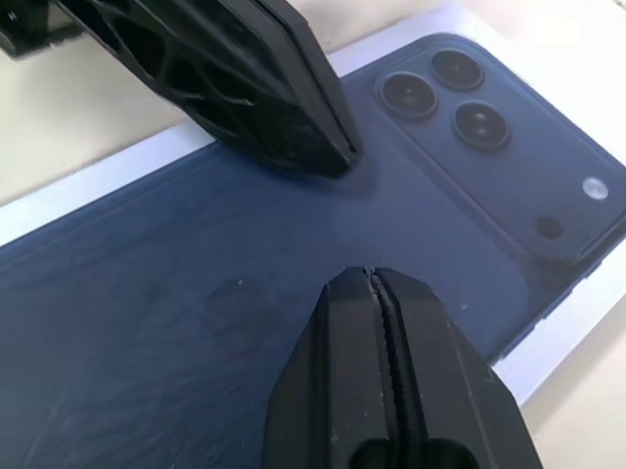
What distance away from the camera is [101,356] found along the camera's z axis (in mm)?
91

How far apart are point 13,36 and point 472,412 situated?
136mm

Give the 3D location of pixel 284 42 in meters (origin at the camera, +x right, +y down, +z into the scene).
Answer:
(-0.005, -0.037, 0.100)

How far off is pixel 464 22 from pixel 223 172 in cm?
10.6

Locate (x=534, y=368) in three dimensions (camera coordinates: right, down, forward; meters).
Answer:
(0.048, 0.029, 0.109)

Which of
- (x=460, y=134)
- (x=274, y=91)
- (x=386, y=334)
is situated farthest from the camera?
(x=460, y=134)

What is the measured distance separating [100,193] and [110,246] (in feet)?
0.049

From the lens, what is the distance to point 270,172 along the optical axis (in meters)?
0.122

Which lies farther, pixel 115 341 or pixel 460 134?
pixel 460 134

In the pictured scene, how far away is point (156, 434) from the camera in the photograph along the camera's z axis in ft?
0.278

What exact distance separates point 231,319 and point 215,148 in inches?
1.97

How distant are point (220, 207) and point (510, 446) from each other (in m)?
0.076

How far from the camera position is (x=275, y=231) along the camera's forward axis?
112mm

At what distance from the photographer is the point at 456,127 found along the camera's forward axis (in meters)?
0.136

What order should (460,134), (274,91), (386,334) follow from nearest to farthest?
1. (386,334)
2. (274,91)
3. (460,134)

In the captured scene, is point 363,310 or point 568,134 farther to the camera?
point 568,134

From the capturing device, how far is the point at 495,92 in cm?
14.4

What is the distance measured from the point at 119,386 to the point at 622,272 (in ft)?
0.384

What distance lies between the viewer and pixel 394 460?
0.194 feet

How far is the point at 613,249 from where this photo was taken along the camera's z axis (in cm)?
12.5

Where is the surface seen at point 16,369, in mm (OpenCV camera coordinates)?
(-52, 24, 89)

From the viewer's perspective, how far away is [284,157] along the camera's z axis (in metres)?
0.116

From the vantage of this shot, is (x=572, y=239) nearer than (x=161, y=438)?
No
